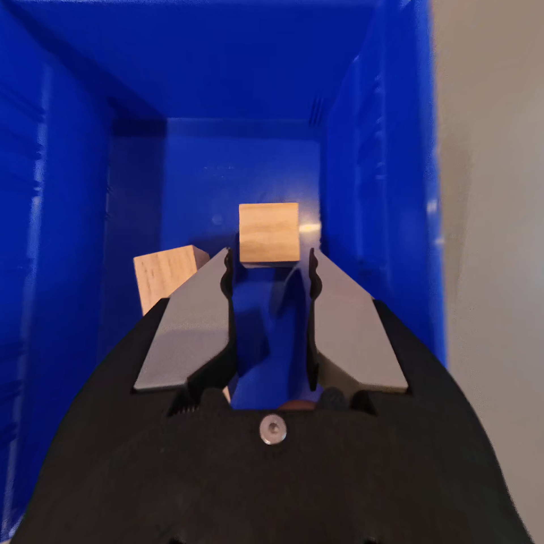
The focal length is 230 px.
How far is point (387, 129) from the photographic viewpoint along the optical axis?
11.1 centimetres

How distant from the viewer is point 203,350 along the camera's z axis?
7.1 cm

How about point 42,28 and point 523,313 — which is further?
point 523,313

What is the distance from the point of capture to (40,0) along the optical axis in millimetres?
119

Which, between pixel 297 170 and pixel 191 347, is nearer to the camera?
pixel 191 347

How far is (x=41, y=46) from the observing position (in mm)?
138

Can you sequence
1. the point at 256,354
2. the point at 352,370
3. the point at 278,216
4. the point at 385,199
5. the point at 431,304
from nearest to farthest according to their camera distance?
the point at 352,370, the point at 431,304, the point at 385,199, the point at 278,216, the point at 256,354

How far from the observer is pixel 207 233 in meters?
0.187

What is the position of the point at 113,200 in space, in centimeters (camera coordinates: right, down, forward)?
(-13.1, -5.9, 18.9)

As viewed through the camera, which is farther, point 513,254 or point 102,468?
point 513,254

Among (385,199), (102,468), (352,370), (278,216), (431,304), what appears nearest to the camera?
(102,468)

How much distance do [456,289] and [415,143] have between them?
0.483ft

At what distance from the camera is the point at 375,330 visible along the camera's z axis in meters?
0.079

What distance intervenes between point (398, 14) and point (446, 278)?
0.562ft

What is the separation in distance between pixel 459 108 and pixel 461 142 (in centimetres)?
3.1

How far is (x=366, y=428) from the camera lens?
0.164 ft

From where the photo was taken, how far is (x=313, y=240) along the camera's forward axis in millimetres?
187

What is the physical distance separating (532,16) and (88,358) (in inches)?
18.70

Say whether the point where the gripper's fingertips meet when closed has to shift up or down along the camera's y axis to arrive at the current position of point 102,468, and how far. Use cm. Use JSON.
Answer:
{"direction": "down", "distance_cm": 5.2}

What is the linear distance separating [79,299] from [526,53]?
0.424 m

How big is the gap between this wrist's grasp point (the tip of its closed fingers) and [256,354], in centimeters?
8.5

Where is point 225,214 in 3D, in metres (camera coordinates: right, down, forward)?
(-0.038, -0.047, 0.189)

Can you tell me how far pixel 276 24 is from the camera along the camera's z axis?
12.8 centimetres

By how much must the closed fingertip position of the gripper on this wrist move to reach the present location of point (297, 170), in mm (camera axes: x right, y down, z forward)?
(21, -71, 39)

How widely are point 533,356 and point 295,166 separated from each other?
0.806ft

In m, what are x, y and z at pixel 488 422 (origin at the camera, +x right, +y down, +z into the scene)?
(0.169, 0.118, 0.178)

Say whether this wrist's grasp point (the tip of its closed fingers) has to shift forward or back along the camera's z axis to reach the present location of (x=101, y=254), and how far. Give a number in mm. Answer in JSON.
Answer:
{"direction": "forward", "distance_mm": 30}
